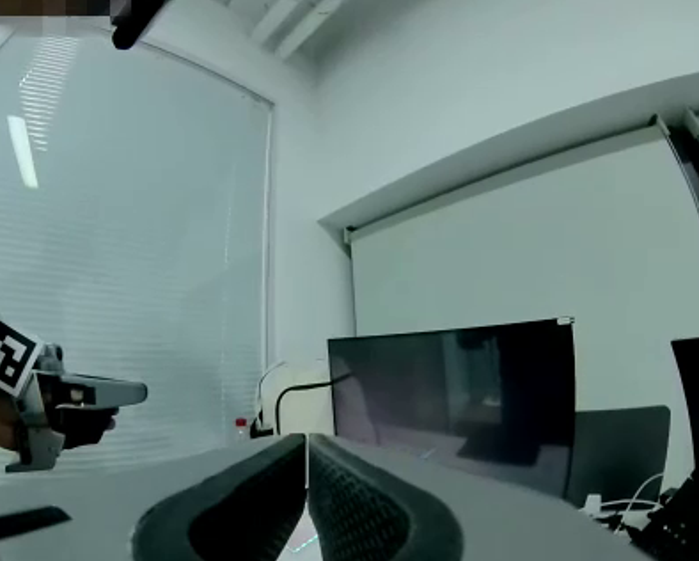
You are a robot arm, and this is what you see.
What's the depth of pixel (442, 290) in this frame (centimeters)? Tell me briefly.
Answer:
Approximately 97.7 cm.
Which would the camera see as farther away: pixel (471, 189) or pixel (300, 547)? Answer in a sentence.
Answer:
My answer is pixel (471, 189).
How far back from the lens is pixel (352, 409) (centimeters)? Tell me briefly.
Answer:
Estimated at 72.6 cm.
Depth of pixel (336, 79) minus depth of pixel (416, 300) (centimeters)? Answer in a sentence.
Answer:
The gap is 36.9 cm.
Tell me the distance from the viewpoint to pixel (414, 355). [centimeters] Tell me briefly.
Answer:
62.4 cm.
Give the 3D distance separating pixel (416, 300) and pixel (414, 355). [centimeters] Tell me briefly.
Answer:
Around 43.8 cm, point to point.
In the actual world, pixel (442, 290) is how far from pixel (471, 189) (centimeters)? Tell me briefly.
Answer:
Around 38.9 cm.
